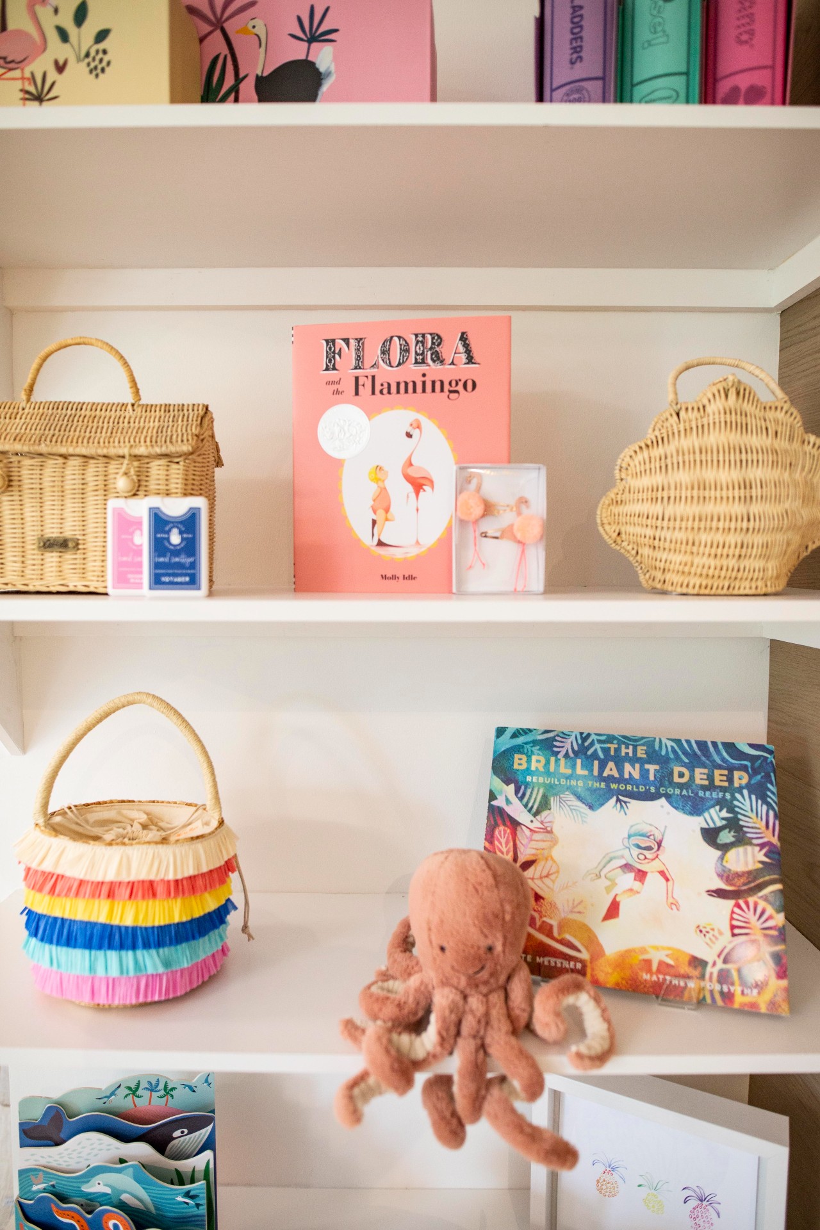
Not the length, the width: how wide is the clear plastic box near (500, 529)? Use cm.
9.4 centimeters
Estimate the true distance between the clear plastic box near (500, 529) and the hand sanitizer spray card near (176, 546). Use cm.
32.4 centimeters
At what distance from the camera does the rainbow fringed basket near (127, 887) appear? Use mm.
940 millimeters
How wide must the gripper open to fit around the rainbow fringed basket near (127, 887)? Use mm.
223 millimeters
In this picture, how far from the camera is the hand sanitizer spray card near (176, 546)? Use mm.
925 millimeters
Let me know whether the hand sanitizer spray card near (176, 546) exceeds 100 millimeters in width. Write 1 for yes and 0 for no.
0
